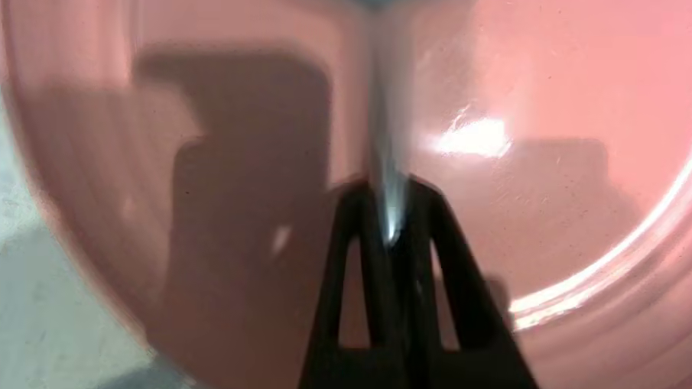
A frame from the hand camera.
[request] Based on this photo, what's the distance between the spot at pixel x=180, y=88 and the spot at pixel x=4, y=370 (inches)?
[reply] 4.1
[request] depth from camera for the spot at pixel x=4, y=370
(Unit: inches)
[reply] 5.9
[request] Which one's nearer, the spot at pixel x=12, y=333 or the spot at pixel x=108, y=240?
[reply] spot at pixel x=108, y=240
